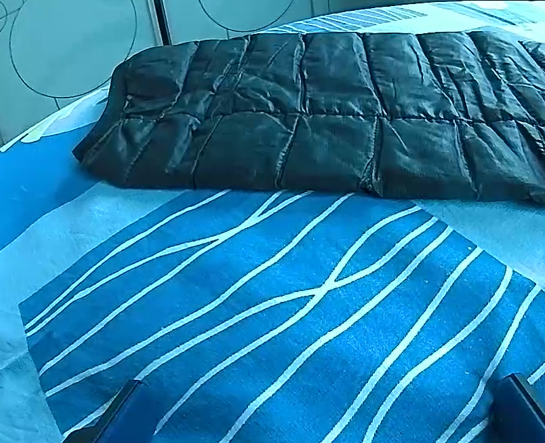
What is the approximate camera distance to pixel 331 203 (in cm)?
15.5

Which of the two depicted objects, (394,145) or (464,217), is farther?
(394,145)

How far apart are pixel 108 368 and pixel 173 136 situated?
11.3 centimetres

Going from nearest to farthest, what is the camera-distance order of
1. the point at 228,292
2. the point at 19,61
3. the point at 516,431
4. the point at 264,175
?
the point at 516,431 → the point at 228,292 → the point at 264,175 → the point at 19,61

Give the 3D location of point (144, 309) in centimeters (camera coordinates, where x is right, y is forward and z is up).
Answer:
(-4.1, 12.6, -2.7)

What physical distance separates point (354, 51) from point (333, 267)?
0.535 feet

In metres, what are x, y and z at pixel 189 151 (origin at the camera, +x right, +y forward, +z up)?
(-0.037, 0.181, 0.031)

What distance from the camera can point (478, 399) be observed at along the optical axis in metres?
0.093

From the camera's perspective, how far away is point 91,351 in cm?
11.5

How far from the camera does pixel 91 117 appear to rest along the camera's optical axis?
23.9cm

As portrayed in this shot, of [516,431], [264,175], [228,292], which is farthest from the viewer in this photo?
[264,175]

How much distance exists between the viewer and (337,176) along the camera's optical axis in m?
0.158

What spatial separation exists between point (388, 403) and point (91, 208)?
0.142 metres

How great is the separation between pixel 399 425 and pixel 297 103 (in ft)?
0.504

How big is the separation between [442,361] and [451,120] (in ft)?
0.402

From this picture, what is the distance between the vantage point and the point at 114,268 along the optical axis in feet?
0.461

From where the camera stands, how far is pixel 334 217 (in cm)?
14.9

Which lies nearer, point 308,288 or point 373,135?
point 308,288

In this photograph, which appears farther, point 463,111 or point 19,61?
point 19,61

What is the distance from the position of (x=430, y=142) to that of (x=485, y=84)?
0.072 meters

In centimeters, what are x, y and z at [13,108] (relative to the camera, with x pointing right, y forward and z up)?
(-101.1, 134.8, 45.7)

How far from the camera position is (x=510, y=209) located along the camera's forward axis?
14.2cm

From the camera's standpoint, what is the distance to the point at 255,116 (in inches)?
7.58
